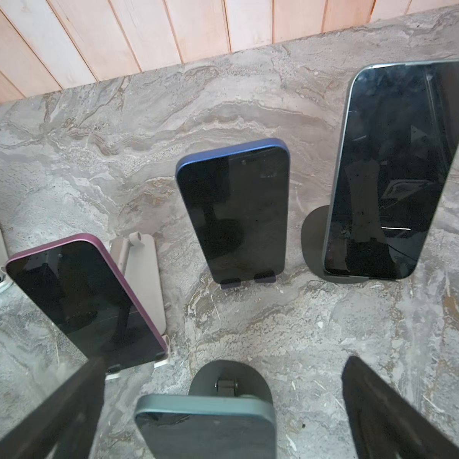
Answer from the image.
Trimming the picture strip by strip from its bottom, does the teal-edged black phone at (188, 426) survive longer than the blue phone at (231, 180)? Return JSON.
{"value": "no"}
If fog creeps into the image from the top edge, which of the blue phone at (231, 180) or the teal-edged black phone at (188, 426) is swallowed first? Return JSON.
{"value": "the blue phone"}
